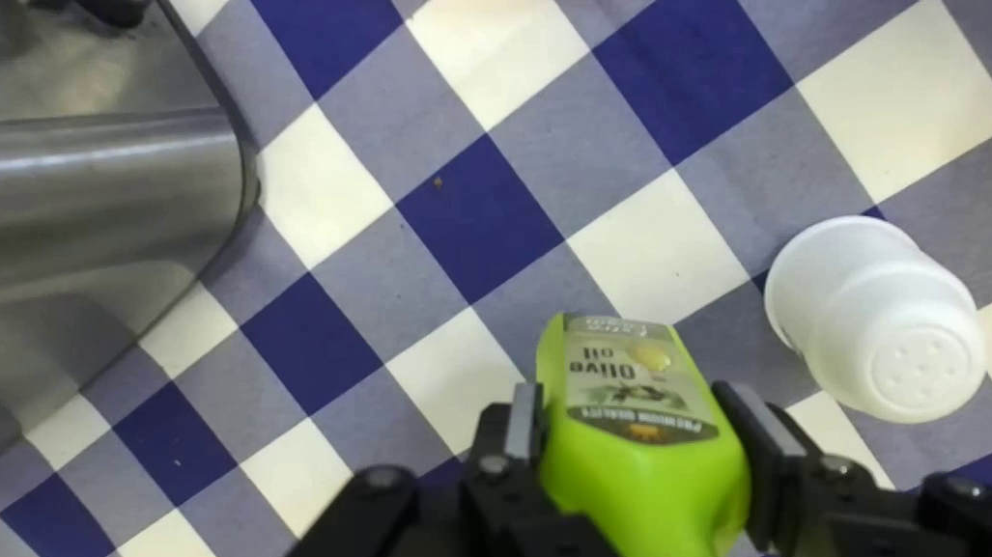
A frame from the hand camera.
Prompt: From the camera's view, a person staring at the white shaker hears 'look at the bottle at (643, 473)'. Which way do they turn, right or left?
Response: Left.

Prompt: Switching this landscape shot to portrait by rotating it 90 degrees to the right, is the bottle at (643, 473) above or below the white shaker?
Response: Above.

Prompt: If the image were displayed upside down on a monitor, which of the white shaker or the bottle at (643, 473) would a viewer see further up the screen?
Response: The bottle.

